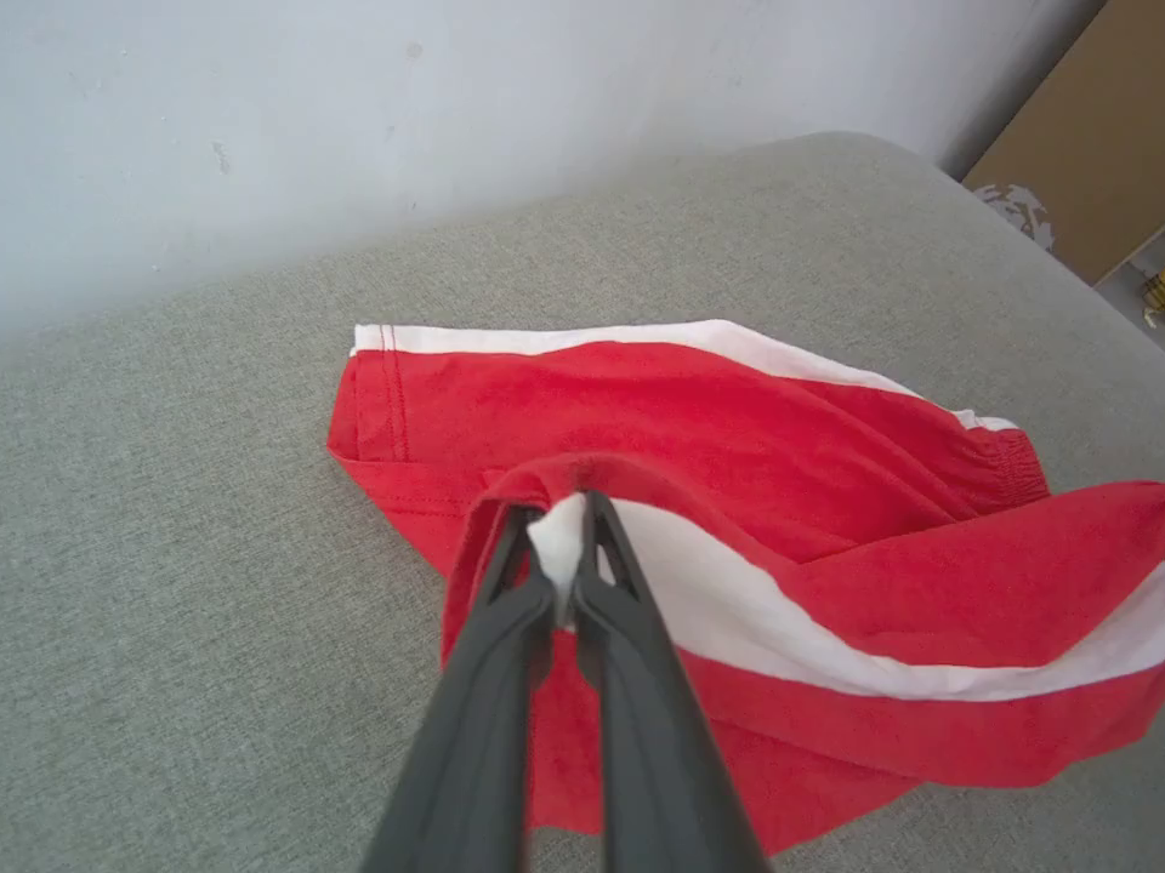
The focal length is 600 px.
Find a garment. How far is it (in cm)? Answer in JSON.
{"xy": [931, 616], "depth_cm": 20.8}
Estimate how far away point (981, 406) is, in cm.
34.1
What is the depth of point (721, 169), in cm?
46.1
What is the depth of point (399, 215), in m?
0.445
